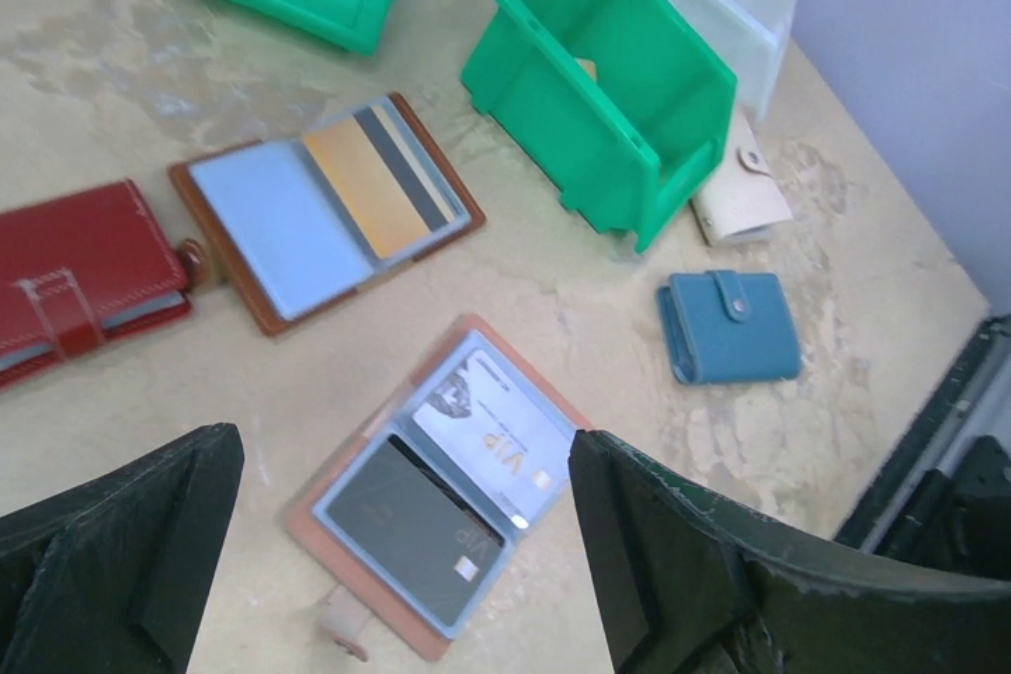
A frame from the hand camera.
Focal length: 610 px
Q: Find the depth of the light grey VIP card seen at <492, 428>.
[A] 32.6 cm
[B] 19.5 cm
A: A
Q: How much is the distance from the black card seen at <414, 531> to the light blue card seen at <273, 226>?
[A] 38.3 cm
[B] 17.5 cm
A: B
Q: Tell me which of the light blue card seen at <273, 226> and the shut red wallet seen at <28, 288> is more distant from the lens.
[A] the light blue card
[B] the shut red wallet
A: A
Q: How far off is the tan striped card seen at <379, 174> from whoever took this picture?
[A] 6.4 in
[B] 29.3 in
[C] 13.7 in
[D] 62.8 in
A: C
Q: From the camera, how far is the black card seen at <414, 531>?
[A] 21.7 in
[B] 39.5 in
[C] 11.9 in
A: C
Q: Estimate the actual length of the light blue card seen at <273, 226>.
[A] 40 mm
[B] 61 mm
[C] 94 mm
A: C
